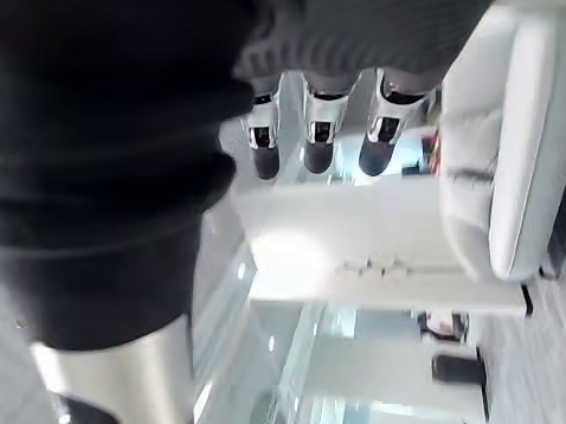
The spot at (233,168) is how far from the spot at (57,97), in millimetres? 29 mm
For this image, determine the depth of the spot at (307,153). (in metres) 0.173 m
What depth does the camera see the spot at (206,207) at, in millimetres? 61 mm
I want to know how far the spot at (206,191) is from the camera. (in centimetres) 6.0 cm
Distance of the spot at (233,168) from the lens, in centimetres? 6.6 cm
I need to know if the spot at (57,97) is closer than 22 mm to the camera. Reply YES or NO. NO
